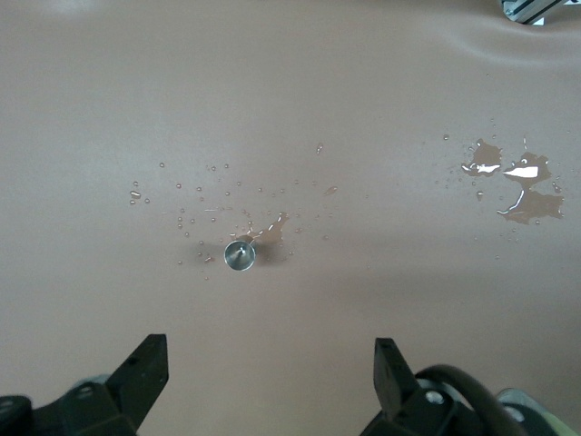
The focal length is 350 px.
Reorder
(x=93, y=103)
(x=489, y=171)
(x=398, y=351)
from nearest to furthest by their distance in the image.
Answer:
(x=398, y=351), (x=93, y=103), (x=489, y=171)

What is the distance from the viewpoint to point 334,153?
2.171ft

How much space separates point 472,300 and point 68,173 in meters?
0.809

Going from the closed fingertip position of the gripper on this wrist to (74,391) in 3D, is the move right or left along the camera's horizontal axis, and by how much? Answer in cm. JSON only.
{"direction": "left", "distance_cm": 5.5}

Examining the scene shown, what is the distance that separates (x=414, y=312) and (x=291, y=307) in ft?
0.800

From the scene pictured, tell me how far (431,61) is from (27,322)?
35.52 inches

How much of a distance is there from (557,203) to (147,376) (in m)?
0.818

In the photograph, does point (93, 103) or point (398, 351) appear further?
point (93, 103)

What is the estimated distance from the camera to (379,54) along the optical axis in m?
0.652

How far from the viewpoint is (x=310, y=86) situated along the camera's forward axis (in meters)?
0.650

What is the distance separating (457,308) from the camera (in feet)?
2.297

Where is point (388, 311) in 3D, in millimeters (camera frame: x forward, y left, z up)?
(692, -187, -175)

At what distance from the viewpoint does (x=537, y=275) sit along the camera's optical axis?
70.5cm

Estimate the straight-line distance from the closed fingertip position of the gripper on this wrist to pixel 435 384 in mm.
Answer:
133

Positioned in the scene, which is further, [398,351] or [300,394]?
[300,394]

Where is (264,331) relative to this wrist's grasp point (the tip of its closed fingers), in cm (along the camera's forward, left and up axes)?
(51.5, 4.5, -15.0)

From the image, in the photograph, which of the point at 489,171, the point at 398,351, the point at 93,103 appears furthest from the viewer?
the point at 489,171

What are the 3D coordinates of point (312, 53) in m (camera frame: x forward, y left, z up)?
(0.645, -0.036, 0.311)

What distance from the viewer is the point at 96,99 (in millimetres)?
629

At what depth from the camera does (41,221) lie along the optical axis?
0.639m

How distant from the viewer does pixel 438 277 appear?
69.3cm

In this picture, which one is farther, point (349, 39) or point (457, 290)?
point (457, 290)

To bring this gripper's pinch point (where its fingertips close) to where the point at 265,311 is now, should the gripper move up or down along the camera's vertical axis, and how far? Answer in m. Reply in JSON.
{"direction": "down", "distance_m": 0.109}

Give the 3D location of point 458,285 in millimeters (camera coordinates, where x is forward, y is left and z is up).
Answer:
(697, -330, -127)

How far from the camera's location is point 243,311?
67.4cm

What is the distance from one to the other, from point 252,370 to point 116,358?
261 mm

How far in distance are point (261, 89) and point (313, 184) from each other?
19.9cm
